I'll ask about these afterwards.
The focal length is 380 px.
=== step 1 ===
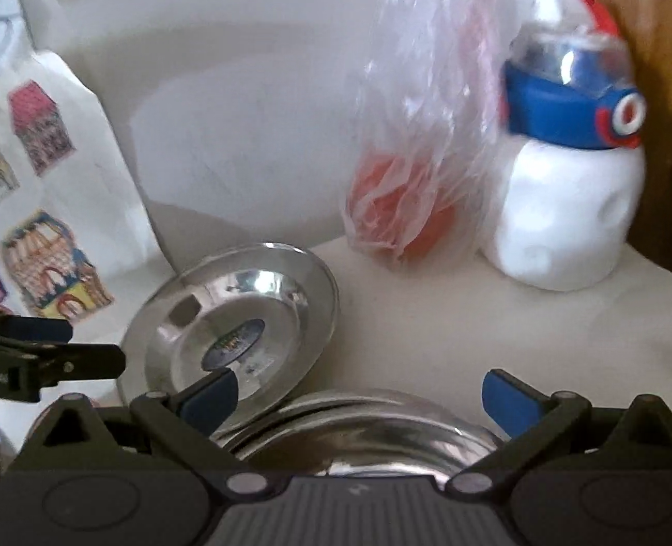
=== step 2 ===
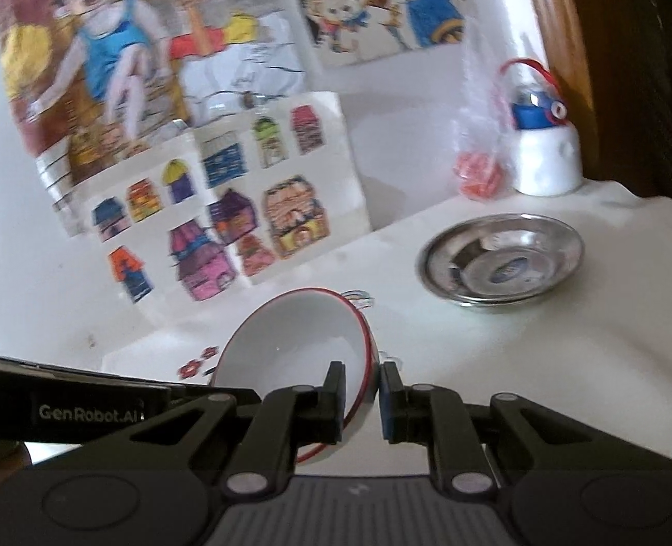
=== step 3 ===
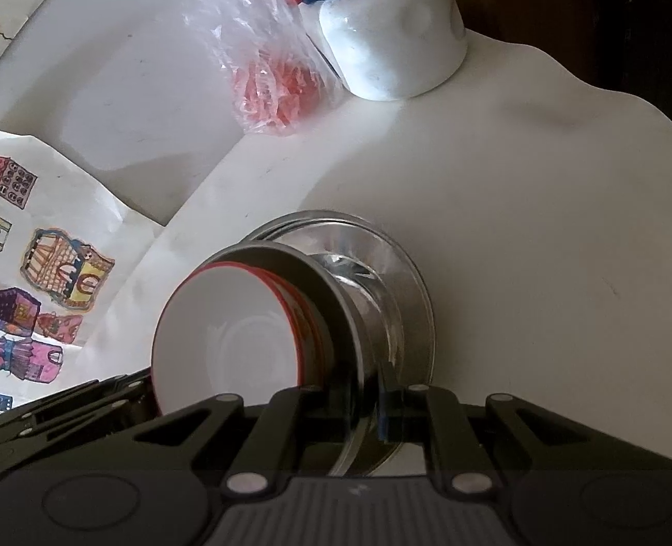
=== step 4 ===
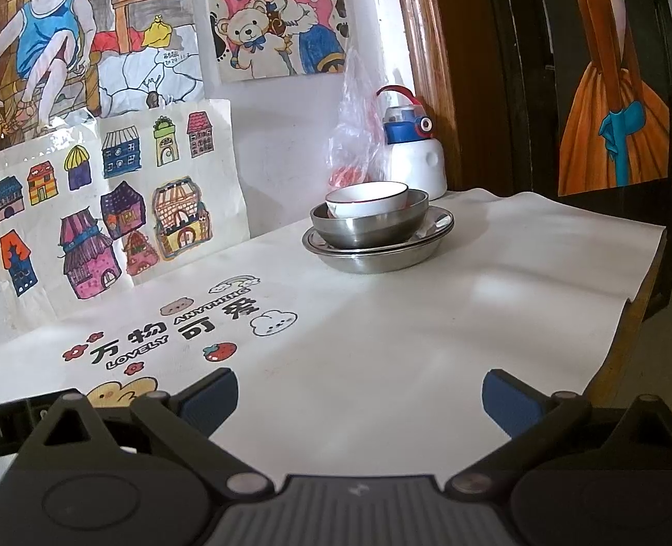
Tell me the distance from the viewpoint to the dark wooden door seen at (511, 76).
68.1 centimeters
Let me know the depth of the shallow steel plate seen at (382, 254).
34.8 centimeters
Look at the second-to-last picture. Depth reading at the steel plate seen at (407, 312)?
17.3 centimeters
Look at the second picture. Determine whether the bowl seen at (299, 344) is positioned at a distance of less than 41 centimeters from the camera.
Yes
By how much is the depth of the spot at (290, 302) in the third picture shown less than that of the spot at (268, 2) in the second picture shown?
26.1 centimeters
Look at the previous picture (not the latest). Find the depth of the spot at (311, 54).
23.5 centimeters
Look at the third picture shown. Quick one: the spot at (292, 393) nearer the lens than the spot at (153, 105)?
Yes
